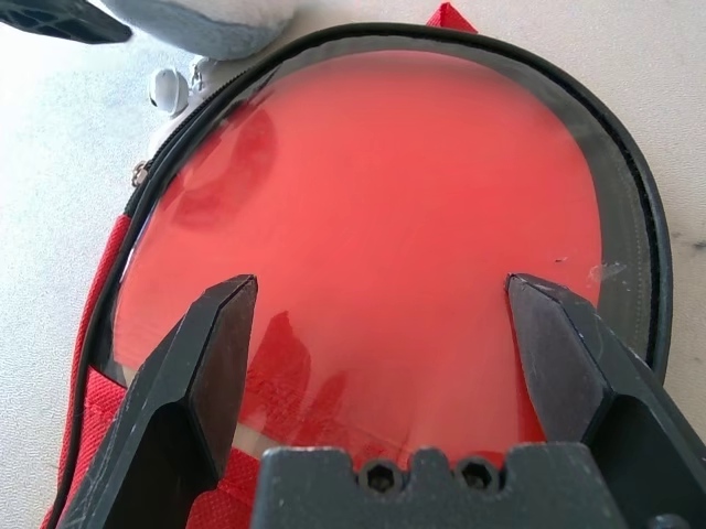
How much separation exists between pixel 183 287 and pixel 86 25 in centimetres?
11.4

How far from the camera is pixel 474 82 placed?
15.8 centimetres

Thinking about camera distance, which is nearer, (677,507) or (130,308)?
(677,507)

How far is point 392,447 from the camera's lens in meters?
0.115

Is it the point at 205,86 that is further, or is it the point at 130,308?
the point at 205,86

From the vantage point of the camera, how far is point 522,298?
0.375 feet

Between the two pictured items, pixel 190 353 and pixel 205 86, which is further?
pixel 205 86

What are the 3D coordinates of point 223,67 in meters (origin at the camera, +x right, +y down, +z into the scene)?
(-0.056, -0.089, 0.194)

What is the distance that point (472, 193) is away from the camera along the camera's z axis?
0.141 meters

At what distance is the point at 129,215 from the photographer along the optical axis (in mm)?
149

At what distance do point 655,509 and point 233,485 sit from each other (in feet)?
0.298

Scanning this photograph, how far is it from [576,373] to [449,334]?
0.043m

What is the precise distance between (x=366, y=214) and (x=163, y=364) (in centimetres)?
8.1

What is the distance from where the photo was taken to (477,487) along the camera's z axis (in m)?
0.061

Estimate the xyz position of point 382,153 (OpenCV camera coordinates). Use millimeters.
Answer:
(12, -39, 150)

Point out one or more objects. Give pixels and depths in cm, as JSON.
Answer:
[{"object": "round red rubber-faced ping-pong paddle", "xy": [375, 231], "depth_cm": 13.9}]

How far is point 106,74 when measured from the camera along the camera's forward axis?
0.703 feet

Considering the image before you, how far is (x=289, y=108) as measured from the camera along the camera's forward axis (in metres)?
0.160
